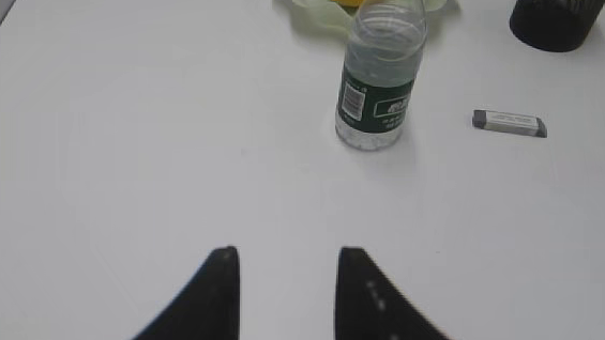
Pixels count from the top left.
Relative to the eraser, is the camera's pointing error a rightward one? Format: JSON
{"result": "no"}

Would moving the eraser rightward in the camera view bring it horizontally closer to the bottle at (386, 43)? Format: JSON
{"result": "no"}

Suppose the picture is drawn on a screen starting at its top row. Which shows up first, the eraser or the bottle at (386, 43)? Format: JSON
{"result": "the bottle"}

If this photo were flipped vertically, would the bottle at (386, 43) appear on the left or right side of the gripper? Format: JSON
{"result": "right"}

